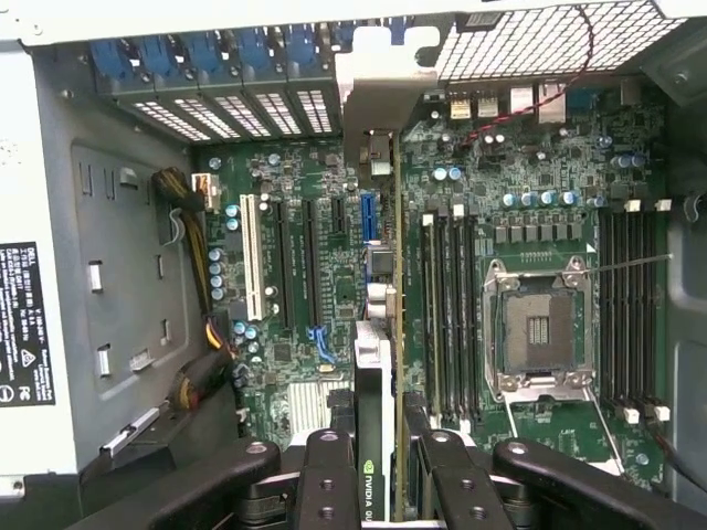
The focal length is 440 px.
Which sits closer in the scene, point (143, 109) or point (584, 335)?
point (143, 109)

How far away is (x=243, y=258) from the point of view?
1.009ft

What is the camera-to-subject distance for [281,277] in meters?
0.305

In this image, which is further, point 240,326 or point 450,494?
point 240,326

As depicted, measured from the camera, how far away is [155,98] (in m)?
0.205

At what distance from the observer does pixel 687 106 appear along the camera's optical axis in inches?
10.77

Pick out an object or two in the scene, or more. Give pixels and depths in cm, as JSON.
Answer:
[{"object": "gpu", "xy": [376, 486], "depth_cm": 13.0}, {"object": "perforated panel", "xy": [530, 38], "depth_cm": 21.0}]

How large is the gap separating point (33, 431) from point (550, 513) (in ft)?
0.611

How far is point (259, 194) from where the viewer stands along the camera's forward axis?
1.001 feet

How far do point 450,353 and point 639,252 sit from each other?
14.9cm

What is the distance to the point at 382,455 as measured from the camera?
0.429ft

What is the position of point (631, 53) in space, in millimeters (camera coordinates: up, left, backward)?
(118, -152, -234)

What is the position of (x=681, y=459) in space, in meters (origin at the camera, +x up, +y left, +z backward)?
(-0.123, -0.214, -0.280)

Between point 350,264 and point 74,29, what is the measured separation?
200 millimetres

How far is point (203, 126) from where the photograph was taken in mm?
259

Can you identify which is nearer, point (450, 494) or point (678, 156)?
point (450, 494)

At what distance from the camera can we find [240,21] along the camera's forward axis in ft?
0.499

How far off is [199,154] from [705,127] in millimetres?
327
